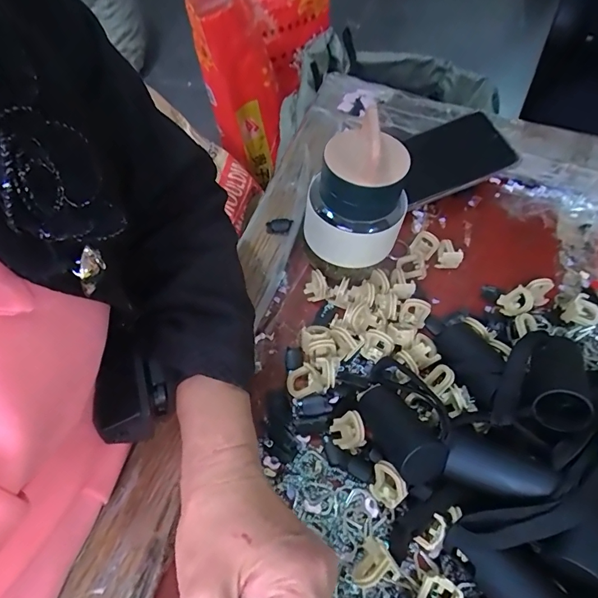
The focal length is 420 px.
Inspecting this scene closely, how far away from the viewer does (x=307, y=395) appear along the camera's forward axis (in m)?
0.304

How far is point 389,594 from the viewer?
0.803ft

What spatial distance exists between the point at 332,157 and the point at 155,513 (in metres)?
0.255

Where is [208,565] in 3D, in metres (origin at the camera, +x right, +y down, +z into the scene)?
(-0.038, 0.112, 0.178)

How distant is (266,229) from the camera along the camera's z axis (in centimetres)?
37.7

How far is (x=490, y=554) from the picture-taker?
22.9 cm

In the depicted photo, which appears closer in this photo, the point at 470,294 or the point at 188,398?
the point at 188,398

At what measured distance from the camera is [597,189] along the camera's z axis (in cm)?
41.4

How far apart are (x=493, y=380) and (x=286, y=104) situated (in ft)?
2.181

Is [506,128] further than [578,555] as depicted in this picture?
Yes

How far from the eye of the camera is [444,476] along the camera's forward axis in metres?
0.256

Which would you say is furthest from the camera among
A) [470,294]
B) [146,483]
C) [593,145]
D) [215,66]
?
[215,66]

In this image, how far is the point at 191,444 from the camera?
216 millimetres

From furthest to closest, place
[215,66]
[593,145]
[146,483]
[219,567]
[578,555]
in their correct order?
1. [215,66]
2. [593,145]
3. [146,483]
4. [578,555]
5. [219,567]

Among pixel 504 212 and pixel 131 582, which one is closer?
pixel 131 582

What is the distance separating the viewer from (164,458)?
27.2 centimetres

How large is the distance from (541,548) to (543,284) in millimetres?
209

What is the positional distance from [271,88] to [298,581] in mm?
920

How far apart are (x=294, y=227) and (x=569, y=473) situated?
0.264 meters

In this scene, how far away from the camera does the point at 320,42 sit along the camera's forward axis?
78.5 cm

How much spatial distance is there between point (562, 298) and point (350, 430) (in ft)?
0.737

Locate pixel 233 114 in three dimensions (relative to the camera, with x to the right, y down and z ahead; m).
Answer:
(-0.133, -0.376, 0.865)

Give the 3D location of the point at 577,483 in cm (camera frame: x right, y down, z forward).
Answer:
(15.1, 10.0, 22.9)
